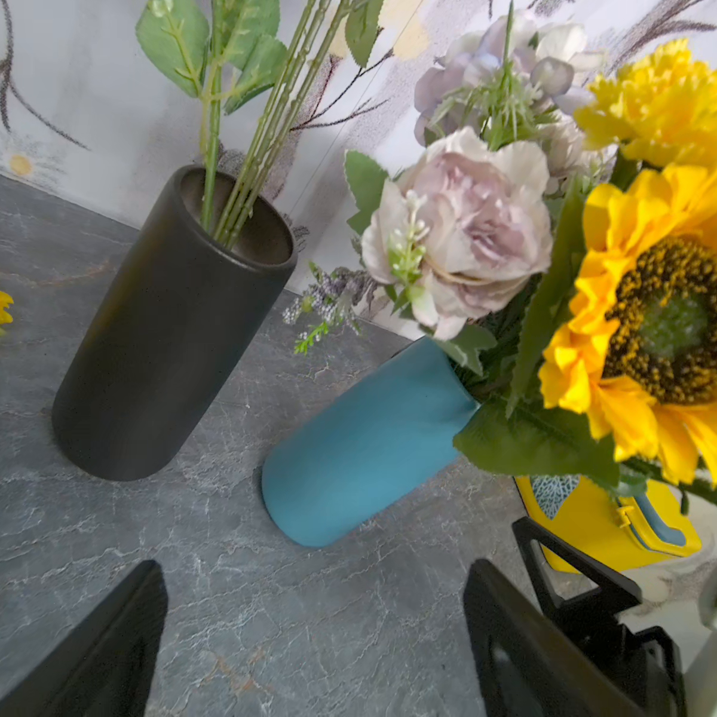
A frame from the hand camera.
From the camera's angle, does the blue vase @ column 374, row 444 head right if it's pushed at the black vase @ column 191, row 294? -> no
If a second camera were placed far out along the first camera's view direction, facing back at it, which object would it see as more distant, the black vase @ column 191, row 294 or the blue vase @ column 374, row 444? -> the black vase
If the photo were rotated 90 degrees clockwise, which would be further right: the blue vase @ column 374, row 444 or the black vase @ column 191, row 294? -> the black vase
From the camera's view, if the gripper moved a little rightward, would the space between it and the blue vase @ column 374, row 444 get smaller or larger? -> smaller
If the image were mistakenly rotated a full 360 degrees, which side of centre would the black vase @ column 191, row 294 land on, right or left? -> left
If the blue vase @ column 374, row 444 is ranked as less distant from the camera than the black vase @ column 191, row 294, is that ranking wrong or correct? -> wrong
